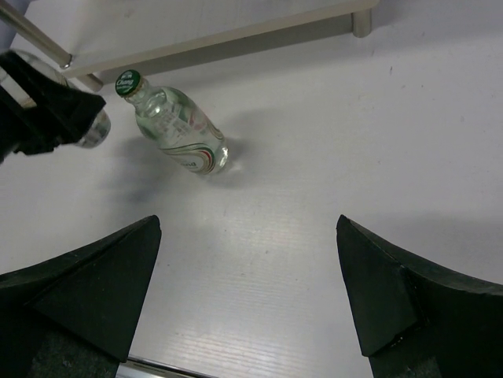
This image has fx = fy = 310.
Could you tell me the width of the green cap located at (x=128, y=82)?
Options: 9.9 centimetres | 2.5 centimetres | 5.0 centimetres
2.5 centimetres
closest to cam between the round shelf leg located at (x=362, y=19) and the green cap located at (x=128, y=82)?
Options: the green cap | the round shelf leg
the green cap
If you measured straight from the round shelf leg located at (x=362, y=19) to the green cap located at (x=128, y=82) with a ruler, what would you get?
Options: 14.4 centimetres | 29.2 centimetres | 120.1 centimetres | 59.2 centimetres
29.2 centimetres
